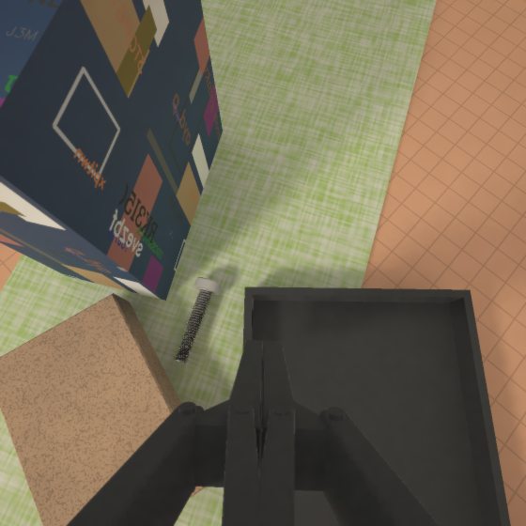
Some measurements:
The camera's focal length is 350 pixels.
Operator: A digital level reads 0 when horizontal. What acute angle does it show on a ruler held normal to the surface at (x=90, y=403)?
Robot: around 90°
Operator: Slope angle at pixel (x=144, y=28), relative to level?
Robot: around 90°
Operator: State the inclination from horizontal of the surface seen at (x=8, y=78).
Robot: around 0°
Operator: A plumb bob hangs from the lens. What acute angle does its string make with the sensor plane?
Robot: around 72°
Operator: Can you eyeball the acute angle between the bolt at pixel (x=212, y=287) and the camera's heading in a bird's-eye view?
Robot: around 17°
